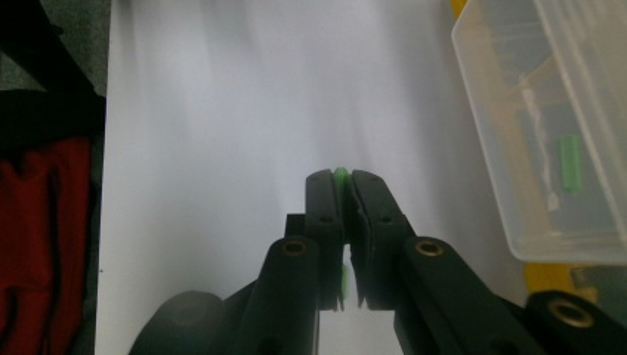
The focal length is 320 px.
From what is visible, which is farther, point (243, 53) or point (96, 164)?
point (96, 164)

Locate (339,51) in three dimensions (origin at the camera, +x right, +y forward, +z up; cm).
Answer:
(2.4, 29.3, 11.5)

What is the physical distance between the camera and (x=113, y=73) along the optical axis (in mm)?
282

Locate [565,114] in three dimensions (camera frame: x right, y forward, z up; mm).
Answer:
(166, 209, 41)

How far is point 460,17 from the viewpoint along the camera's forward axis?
0.282 metres

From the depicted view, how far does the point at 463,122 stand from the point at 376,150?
8.1 centimetres

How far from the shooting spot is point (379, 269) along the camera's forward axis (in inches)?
3.01

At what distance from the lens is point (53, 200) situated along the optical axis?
32.9cm

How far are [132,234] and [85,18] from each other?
1.317m

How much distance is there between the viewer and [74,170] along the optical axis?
34.9 centimetres

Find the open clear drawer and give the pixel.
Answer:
[547,148]

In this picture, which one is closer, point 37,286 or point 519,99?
point 519,99

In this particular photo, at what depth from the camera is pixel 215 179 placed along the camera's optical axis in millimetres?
260

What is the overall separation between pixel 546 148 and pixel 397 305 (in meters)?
0.217

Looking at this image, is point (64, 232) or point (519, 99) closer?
point (519, 99)

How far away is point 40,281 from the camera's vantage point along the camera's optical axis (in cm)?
29.2

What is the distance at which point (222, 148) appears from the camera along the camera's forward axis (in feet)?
0.876

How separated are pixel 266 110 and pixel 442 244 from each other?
228 millimetres

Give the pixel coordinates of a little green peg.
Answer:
(340, 173)
